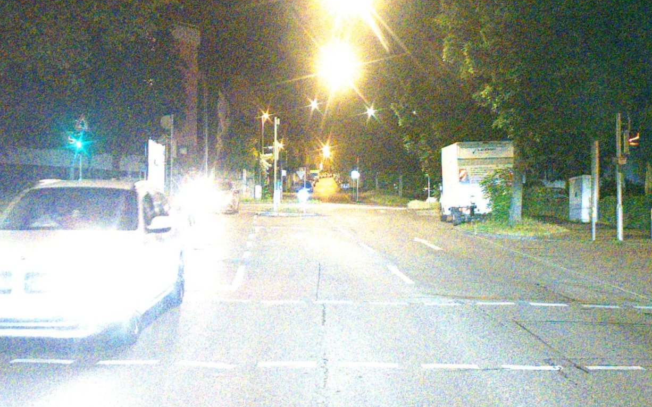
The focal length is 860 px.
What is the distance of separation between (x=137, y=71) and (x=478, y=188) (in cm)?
2550

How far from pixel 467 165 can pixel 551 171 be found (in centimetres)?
3252

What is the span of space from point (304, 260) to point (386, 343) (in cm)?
913

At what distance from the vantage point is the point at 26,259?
8.06 metres

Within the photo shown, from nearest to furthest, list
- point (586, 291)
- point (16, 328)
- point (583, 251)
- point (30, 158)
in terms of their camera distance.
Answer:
point (16, 328) → point (586, 291) → point (583, 251) → point (30, 158)

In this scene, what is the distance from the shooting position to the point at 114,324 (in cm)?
810

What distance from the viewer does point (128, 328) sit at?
8.48m

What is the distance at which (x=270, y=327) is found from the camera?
9434 millimetres

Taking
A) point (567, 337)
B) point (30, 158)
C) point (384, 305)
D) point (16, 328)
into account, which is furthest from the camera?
point (30, 158)

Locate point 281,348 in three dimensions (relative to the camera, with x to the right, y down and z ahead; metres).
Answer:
(-0.42, 1.29, 8.11)

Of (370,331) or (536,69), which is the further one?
(536,69)

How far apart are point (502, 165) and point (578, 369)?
975 inches

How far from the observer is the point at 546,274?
15.3 meters

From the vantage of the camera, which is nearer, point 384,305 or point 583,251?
point 384,305

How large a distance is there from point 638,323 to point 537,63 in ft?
62.8

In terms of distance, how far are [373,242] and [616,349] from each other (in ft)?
49.6

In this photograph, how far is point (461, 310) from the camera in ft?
35.4

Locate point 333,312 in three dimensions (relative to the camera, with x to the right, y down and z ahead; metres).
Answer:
(0.10, 1.26, 10.54)

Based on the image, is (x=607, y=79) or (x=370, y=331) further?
(x=607, y=79)

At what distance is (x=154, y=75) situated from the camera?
50039 millimetres

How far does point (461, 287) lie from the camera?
1318 centimetres

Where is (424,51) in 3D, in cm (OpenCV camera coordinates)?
(495, -728, 4289)

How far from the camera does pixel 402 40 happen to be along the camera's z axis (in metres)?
43.5
